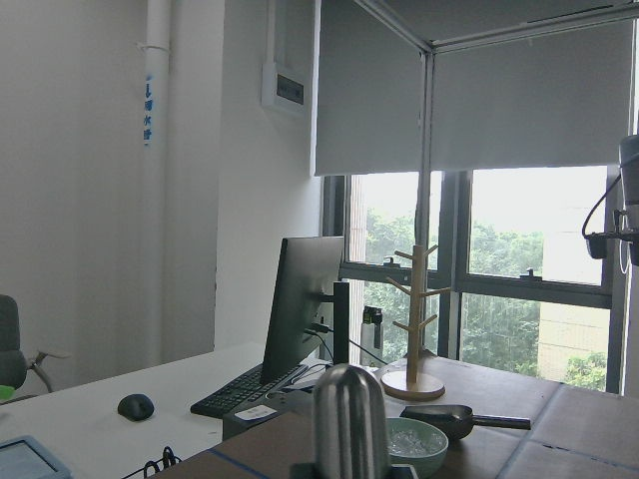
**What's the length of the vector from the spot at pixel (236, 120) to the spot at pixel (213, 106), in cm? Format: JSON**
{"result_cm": 14.5}

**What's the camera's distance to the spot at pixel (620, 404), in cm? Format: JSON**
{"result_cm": 105.0}

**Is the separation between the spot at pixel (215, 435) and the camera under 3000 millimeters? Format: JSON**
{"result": true}

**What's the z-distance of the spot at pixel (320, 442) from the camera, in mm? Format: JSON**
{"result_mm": 149}

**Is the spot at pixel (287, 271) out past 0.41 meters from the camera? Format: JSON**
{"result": true}

